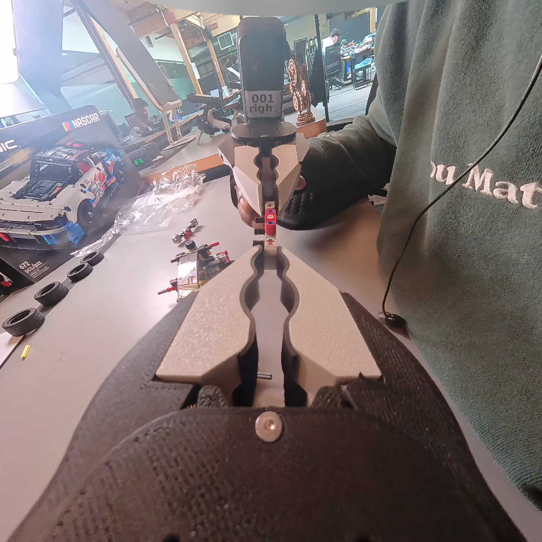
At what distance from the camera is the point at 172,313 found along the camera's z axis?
0.085m

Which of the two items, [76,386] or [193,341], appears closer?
[193,341]

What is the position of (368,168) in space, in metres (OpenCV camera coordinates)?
(0.155, -0.163, 0.362)

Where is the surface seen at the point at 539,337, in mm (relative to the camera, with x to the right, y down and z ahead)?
(128, 32, 109)

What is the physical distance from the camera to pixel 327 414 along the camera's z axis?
0.052m

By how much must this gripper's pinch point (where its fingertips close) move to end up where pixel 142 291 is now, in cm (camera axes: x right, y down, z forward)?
(-20.2, 4.7, 20.5)

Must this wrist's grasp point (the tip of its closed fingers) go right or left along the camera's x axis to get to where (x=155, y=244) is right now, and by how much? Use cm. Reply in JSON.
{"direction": "left", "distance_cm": 24.4}

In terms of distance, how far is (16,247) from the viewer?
0.474 m

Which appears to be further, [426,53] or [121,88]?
[121,88]

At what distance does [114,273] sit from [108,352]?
206 mm

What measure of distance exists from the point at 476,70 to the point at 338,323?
0.568ft

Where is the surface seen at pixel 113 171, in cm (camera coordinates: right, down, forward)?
(-43.0, -27.1, 62.2)

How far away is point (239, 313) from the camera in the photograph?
3.35 inches

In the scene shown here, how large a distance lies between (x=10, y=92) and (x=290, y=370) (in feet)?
2.849

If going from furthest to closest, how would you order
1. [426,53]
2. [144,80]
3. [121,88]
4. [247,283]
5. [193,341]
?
1. [121,88]
2. [144,80]
3. [426,53]
4. [247,283]
5. [193,341]

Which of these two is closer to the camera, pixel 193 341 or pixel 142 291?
pixel 193 341

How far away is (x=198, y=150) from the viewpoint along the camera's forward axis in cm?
82.2

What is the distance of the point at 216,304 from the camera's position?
3.51 inches

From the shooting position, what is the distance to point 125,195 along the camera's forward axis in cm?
65.3

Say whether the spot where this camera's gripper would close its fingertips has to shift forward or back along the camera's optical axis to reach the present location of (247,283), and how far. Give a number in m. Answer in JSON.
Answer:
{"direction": "back", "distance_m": 0.052}

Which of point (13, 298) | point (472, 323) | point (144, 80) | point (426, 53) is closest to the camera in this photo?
point (472, 323)

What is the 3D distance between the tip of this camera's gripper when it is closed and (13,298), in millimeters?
631

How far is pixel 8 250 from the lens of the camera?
0.464 metres

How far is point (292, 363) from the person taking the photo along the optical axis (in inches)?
2.80

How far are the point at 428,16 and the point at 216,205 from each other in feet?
1.494

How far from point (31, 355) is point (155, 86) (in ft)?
3.912

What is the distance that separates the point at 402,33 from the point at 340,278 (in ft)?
0.783
